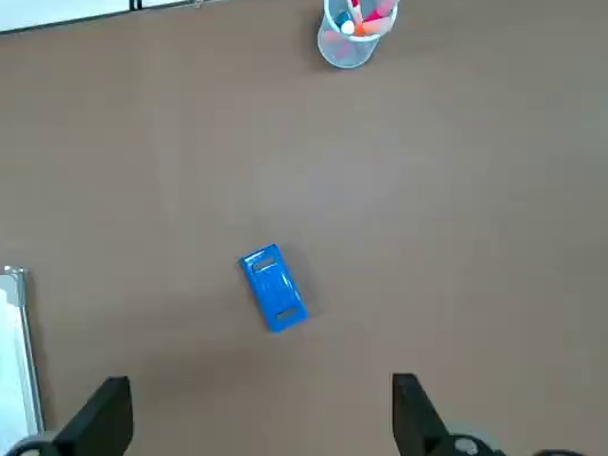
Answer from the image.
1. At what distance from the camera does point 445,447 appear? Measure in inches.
It's roughly 3.9 inches from the lens.
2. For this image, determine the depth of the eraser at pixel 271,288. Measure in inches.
About 22.7 inches from the camera.
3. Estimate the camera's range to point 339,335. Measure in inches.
Close to 24.2 inches.
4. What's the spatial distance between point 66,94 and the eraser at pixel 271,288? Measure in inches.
Looks like 15.3 inches.
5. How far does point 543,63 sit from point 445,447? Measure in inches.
Around 27.1 inches.
